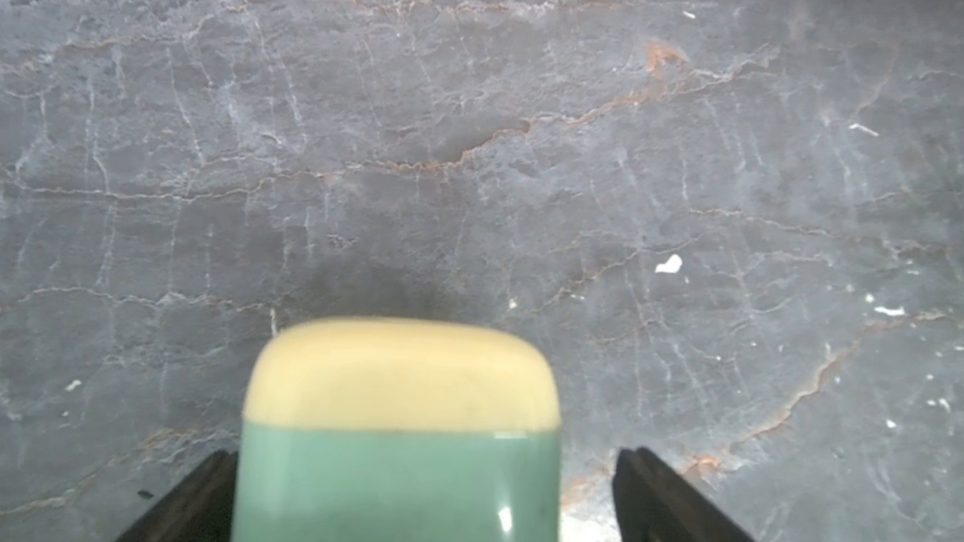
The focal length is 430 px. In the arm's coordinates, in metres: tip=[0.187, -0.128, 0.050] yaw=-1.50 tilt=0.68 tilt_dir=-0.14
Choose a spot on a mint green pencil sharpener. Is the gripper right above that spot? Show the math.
Mint green pencil sharpener: pixel (393, 500)
Going straight down, the gripper lands at: (428, 467)
Gap right in the picture: about -0.011 m
Gap up in the picture: about 0.006 m (measured parallel to the ground, though from here the point appears below the landing spot)
Picture right, in the arm's axes = (cos(yaw), sin(yaw)) = (cos(-1.50), sin(-1.50)) = (0.071, -0.997)
Picture up, in the arm's axes = (-sin(yaw), cos(yaw)) = (0.997, 0.071)
Move = gap right * picture right + gap up * picture up = -0.011 * (0.071, -0.997) + 0.006 * (0.997, 0.071) = (0.005, 0.011) m
Target = tip + move = (0.187, -0.128) + (0.005, 0.011) = (0.192, -0.117) m
Length of the move = sqrt(0.005^2 + 0.011^2) = 0.012 m
Lined up (within 0.02 m)? 0.012 < 0.02, so yes
